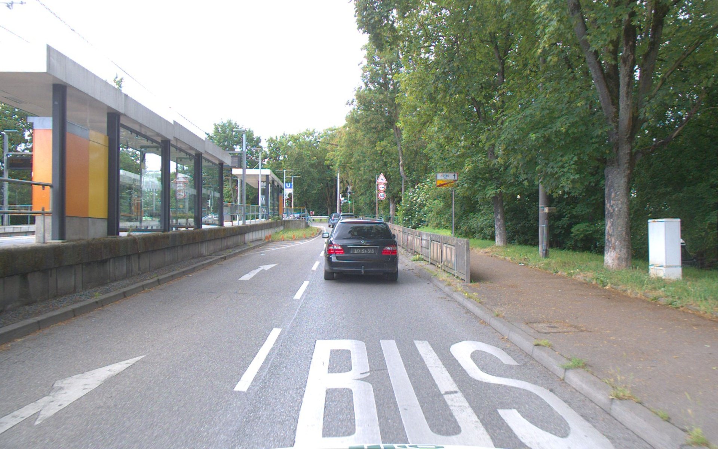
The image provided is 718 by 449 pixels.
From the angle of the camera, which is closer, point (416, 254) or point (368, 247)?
point (368, 247)

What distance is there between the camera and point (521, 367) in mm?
6351

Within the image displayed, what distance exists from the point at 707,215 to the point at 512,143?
567 cm

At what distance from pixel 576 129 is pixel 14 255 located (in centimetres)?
1010

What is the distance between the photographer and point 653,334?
7.15m

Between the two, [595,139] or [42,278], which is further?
[595,139]

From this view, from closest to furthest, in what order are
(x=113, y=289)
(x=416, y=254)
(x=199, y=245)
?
(x=113, y=289)
(x=199, y=245)
(x=416, y=254)

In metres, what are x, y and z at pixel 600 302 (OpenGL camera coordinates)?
(3.80, -1.25, -9.75)

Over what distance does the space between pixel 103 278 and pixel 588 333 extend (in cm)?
845

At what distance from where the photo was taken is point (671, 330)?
7.30 m

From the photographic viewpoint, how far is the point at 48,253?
884 centimetres

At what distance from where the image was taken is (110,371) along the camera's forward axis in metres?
5.99

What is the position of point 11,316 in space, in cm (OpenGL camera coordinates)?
(-456, -118, -779)

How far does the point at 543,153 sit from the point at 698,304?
518 cm

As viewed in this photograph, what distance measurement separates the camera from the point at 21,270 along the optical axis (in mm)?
8106

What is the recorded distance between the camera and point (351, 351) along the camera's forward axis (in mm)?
7059

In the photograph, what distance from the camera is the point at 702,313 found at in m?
8.51

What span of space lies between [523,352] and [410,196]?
3970 centimetres

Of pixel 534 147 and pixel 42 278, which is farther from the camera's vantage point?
pixel 534 147

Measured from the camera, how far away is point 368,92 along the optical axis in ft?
149

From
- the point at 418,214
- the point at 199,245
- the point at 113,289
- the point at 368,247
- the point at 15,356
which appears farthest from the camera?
the point at 418,214

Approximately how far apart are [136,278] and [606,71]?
10.9 metres

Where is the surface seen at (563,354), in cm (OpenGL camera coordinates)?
(211, -135, -643)
